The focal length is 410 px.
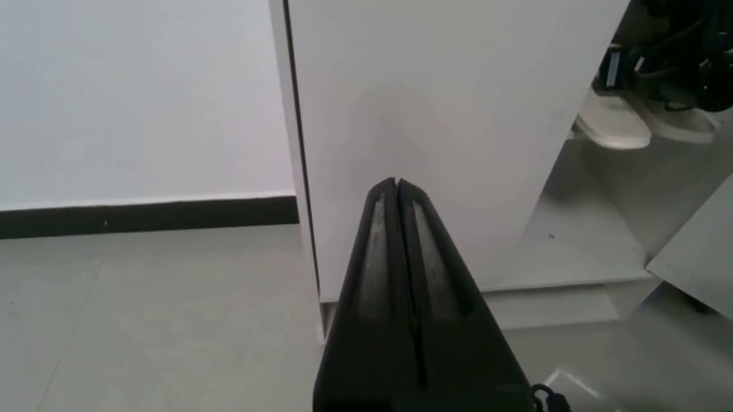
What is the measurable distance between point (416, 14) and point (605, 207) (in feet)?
1.50

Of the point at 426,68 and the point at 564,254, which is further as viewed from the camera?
the point at 564,254

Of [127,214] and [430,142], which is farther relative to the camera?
[127,214]

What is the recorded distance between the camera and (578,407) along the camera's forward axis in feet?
1.69

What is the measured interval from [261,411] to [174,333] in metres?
0.16

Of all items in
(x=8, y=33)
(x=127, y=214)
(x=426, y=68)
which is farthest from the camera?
(x=127, y=214)

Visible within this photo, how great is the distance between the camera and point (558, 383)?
534 millimetres

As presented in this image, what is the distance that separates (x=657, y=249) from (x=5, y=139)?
0.84 m

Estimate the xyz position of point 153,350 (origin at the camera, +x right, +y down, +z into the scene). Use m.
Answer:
(-0.281, 0.190, 0.528)

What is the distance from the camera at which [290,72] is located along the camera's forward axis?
9.97 inches

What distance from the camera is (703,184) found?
432 millimetres

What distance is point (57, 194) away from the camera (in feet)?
1.90

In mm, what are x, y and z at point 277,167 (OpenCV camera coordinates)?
(-130, -56, 590)

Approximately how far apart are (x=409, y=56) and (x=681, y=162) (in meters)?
0.39

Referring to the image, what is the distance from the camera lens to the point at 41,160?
542mm

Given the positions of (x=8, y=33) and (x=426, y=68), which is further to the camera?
(x=8, y=33)

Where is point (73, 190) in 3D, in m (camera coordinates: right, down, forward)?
(-0.424, -0.022, 0.577)

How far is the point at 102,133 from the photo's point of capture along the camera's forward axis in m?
0.53

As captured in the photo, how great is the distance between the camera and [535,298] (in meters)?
0.59

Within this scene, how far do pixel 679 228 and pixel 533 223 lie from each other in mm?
159

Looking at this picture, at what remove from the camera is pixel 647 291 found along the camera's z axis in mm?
542

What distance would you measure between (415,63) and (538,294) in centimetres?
46.1

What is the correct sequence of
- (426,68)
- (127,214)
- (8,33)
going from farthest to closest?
(127,214)
(8,33)
(426,68)
